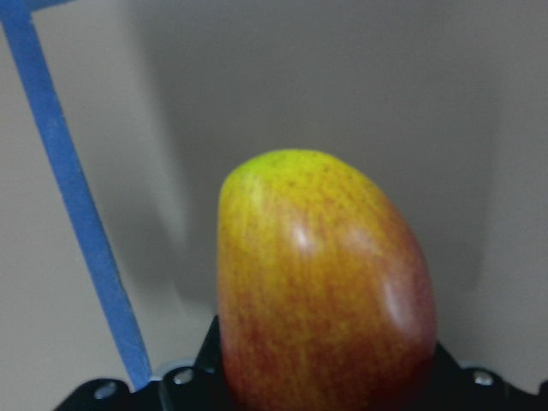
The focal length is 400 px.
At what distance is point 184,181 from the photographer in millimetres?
143

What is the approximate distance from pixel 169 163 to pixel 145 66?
0.033 m

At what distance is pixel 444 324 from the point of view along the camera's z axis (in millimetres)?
156

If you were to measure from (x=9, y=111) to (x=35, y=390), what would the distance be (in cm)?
11.9

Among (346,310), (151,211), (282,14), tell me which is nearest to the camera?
(346,310)

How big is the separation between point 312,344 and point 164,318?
79 millimetres

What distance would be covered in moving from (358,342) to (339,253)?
0.024 m

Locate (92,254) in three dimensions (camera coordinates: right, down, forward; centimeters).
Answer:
(-7.1, 1.8, 15.3)

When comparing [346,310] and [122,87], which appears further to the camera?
[122,87]

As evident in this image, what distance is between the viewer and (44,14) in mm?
129

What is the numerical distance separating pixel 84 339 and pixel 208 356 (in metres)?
0.072

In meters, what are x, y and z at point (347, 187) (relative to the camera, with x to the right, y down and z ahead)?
(0.020, -0.006, 0.114)

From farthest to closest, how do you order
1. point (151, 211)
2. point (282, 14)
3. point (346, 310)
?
1. point (151, 211)
2. point (282, 14)
3. point (346, 310)

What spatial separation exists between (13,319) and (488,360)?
0.195 m

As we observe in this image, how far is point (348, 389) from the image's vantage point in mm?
104

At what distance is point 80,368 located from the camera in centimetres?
16.8

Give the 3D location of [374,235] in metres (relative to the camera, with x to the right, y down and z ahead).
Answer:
(0.027, 0.008, 0.109)

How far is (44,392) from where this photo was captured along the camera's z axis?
0.567 ft

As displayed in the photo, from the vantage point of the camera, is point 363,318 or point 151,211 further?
point 151,211

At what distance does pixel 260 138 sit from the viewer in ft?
0.451

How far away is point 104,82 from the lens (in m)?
0.134

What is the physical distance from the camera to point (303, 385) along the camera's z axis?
104 mm
